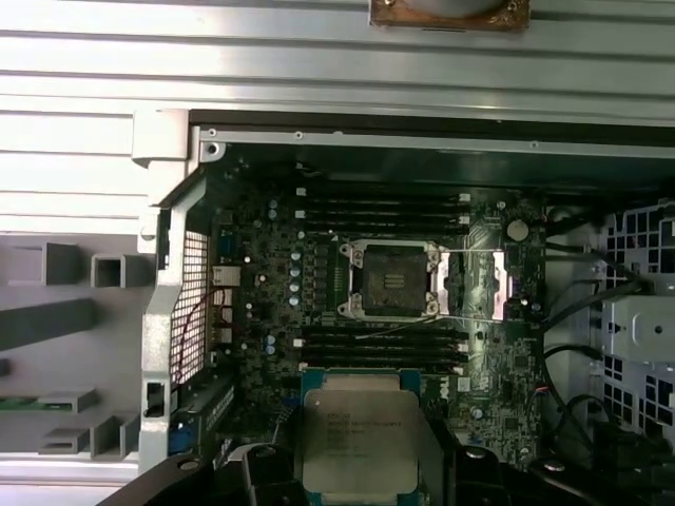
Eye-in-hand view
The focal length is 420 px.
How distant is the surface at column 319, row 30 from the surface at column 94, row 113 (inches)? Answer in a sentence. In the real scene, the surface at column 94, row 113 and the surface at column 319, row 30 are separated by 9.4 in, point to point.
Estimate how far from the lens the surface at column 44, row 160 is. Use inches. Answer in a sentence. The camera is separated from the surface at column 44, row 160 by 16.1 in.
Depth comparison between the surface at column 100, row 158 and the surface at column 214, row 168: which is farther? Answer in a sentence. Of the pair the surface at column 100, row 158 and the surface at column 214, row 168, the one farther out is the surface at column 100, row 158.
What is the distance between the camera and the surface at column 359, row 413 (inches)? Answer in a sentence. The surface at column 359, row 413 is at a depth of 6.1 in.
Give me the depth of the surface at column 319, row 30. Use inches. Answer in a sentence. The surface at column 319, row 30 sits 16.3 in from the camera.
